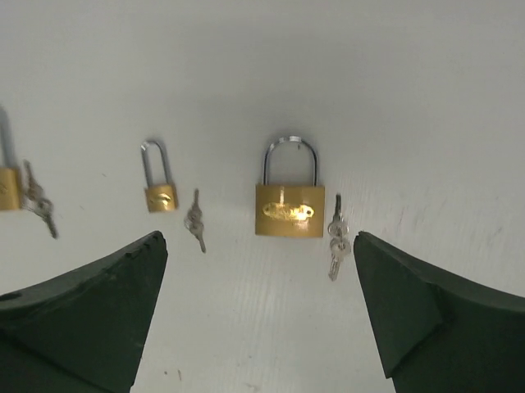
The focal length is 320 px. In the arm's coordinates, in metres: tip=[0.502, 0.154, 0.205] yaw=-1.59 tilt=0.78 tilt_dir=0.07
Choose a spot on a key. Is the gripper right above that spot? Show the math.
Key: at (338, 228)
Spot straight below the gripper: (277, 200)
Error right in the image ≈ 0.062 m
Error up in the image ≈ -0.031 m
Image right, in the arm's axes = (cos(yaw), sin(yaw)) = (cos(-1.59), sin(-1.59)) = (-0.019, -1.000)
Image up, in the arm's axes = (-sin(yaw), cos(yaw)) = (1.000, -0.019)
Move = error right * image right + error up * image up = 0.062 * (-0.019, -1.000) + (-0.031) * (1.000, -0.019) = (-0.032, -0.061) m
Target = tip + move = (0.502, 0.154) + (-0.032, -0.061) = (0.470, 0.093) m
Length of the move = sqrt((-0.032)^2 + (-0.061)^2) = 0.069 m
Lined up (within 0.02 m)? 0.069 >= 0.02, so no
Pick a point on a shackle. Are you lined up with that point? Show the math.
Shackle: at (290, 138)
Spot straight below the gripper: (277, 200)
Error right in the image ≈ 0.013 m
Error up in the image ≈ 0.059 m
Image right, in the arm's axes = (cos(yaw), sin(yaw)) = (cos(-1.59), sin(-1.59)) = (-0.019, -1.000)
Image up, in the arm's axes = (-sin(yaw), cos(yaw)) = (1.000, -0.019)
Move = error right * image right + error up * image up = 0.013 * (-0.019, -1.000) + 0.059 * (1.000, -0.019) = (0.059, -0.014) m
Target = tip + move = (0.502, 0.154) + (0.059, -0.014) = (0.561, 0.140) m
Length of the move = sqrt(0.059^2 + (-0.014)^2) = 0.061 m
Lined up (within 0.02 m)? 0.061 >= 0.02, so no
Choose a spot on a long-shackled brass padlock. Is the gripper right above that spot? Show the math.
Long-shackled brass padlock: at (10, 173)
Spot straight below the gripper: (277, 200)
Error right in the image ≈ -0.281 m
Error up in the image ≈ 0.025 m
Image right, in the arm's axes = (cos(yaw), sin(yaw)) = (cos(-1.59), sin(-1.59)) = (-0.019, -1.000)
Image up, in the arm's axes = (-sin(yaw), cos(yaw)) = (1.000, -0.019)
Move = error right * image right + error up * image up = -0.281 * (-0.019, -1.000) + 0.025 * (1.000, -0.019) = (0.030, 0.281) m
Target = tip + move = (0.502, 0.154) + (0.030, 0.281) = (0.532, 0.435) m
Length of the move = sqrt(0.030^2 + 0.281^2) = 0.283 m
Lined up (within 0.02 m)? 0.283 >= 0.02, so no
